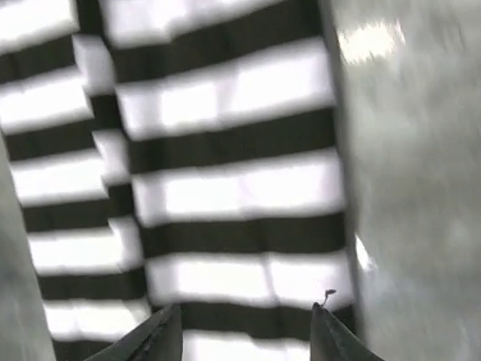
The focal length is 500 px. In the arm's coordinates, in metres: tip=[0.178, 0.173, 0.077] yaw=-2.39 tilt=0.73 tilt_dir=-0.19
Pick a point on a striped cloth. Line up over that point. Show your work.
Striped cloth: pixel (163, 85)
Going straight down, the gripper lands at: (319, 264)
Error right in the image ≈ -0.068 m
Error up in the image ≈ 0.068 m
Image right, in the arm's axes = (cos(yaw), sin(yaw)) = (cos(-2.39), sin(-2.39)) = (-0.731, -0.683)
Image up, in the arm's axes = (-sin(yaw), cos(yaw)) = (0.683, -0.731)
Move = error right × image right + error up × image up = -0.068 × (-0.731, -0.683) + 0.068 × (0.683, -0.731) = (0.096, -0.003) m
Goal = tip + move = (0.178, 0.173) + (0.096, -0.003) = (0.274, 0.170) m
Distance to move = √(0.096² + (-0.003)²) = 0.096 m
Lined up before the move (within 0.02 m)? 0.096 ≥ 0.02, so no
